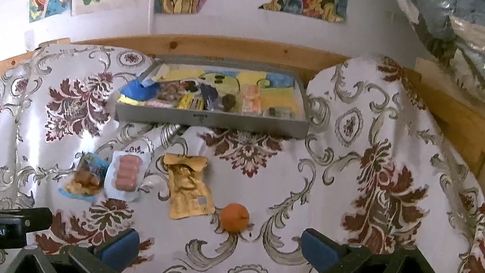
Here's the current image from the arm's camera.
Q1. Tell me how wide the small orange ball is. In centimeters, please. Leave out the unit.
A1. 3.6

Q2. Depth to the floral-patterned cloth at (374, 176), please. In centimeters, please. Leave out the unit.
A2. 26.2

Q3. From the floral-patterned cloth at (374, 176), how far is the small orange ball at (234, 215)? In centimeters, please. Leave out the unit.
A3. 18.0

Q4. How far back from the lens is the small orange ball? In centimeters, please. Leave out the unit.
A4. 30.2

